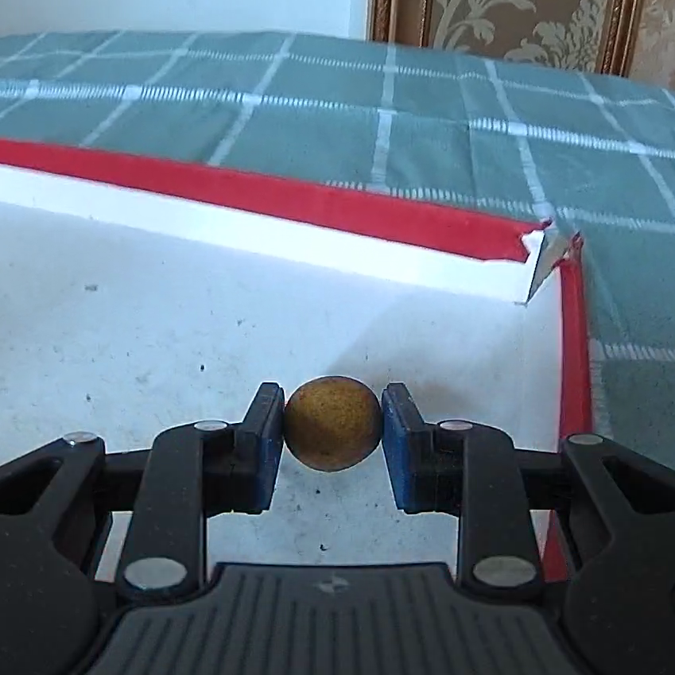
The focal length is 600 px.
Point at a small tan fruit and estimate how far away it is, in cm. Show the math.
Location: (330, 413)
Edge pixels: (332, 376), (332, 471)
Size in the image = 471 - 376 = 95 px
Physical size ≈ 2.1 cm
Distance from the camera = focal length × physical size / size in the image = 600 × 2.1 / 95 = 13.3 cm
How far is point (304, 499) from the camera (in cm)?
15.7
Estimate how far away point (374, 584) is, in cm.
5.5
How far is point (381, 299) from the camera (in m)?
0.23
